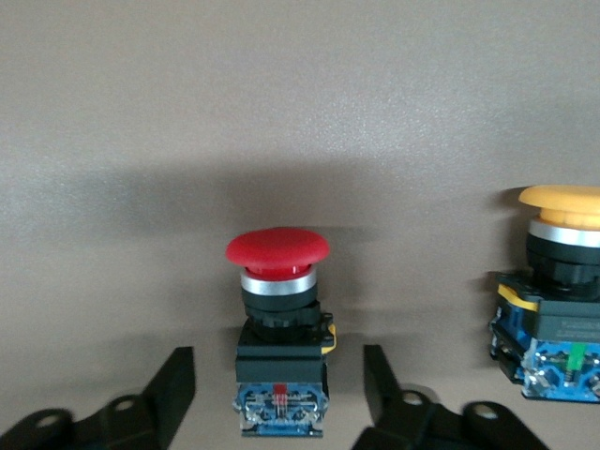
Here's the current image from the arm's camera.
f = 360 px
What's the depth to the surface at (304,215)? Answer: ~15.2 cm
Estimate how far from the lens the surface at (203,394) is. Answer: ~16.7 cm
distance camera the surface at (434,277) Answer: ~15.4 cm
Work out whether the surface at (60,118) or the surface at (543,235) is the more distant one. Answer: The surface at (60,118)
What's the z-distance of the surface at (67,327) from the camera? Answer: ~16.5 cm
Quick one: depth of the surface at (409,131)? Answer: ~14.4 cm
